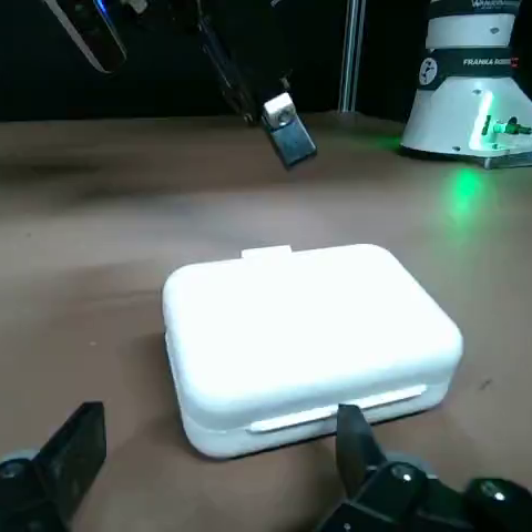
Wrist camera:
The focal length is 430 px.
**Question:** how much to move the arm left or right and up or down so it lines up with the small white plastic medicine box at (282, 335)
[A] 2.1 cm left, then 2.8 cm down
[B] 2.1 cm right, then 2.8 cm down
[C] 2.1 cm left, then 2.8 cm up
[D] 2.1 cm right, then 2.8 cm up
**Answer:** [D]

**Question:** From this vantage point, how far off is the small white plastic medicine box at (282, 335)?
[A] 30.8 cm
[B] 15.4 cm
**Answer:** [B]

